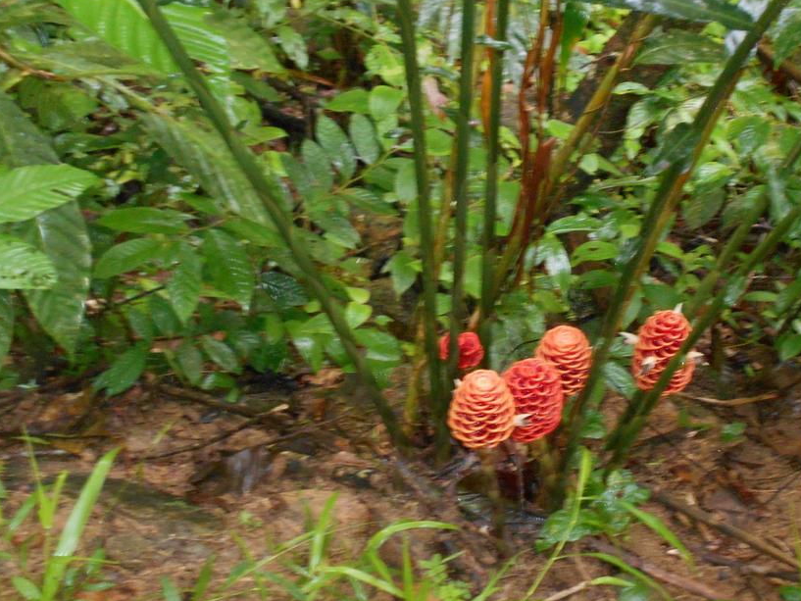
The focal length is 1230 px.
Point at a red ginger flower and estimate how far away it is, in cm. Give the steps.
Position in the image: (534, 397)
Edges: (532, 358), (536, 438)
Apparent span = √((536 − 532)² + (438 − 358)²) = 80 px
Physical span ≈ 8.8 cm
Depth = focal length × physical span / apparent span = 1230 × 8.8 / 80 = 135.3 cm
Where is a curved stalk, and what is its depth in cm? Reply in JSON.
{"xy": [626, 60], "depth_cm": 125.4}
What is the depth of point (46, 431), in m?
1.56
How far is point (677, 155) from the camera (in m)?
1.23
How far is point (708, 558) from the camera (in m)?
1.55
